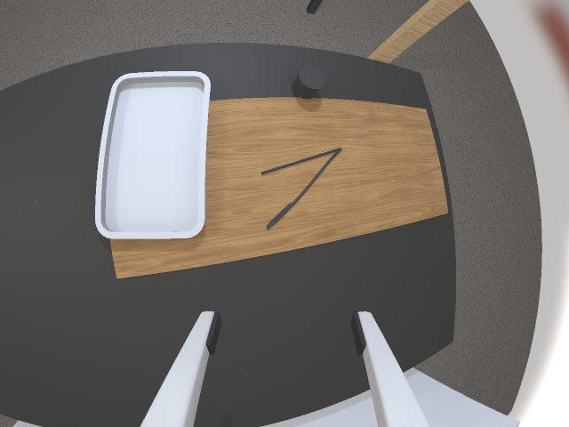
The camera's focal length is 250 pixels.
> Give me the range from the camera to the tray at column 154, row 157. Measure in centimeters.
27.6
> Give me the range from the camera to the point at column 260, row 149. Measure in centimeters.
31.9
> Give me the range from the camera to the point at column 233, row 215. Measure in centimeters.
30.4
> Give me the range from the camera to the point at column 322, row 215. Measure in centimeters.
33.8
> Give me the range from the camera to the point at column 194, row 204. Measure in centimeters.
28.8
